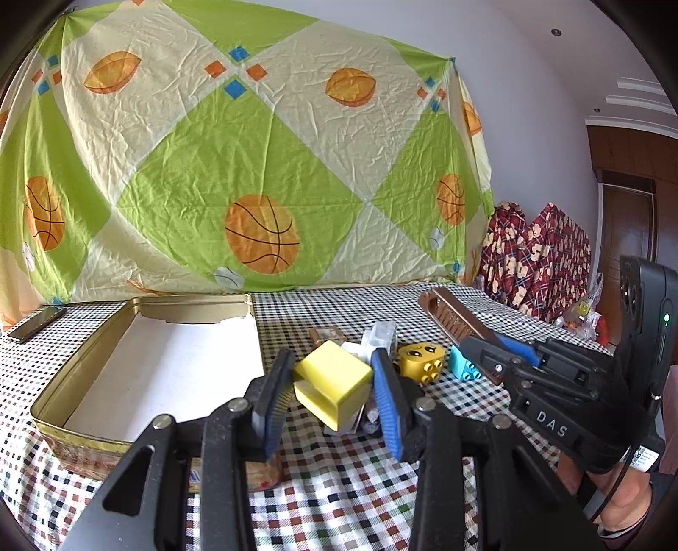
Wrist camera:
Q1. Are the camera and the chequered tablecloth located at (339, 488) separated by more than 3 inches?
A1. yep

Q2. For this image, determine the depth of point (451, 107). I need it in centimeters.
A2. It's roughly 61.2 centimeters from the lens.

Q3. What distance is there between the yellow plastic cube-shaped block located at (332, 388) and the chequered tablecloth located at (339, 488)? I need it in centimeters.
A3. That's roughly 9.8 centimeters.

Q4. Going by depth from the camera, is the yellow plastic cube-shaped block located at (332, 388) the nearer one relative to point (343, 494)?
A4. yep

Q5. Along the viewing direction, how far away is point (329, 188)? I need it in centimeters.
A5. 52.8 centimeters or so.

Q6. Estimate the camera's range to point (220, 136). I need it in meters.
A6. 0.399 meters, roughly.

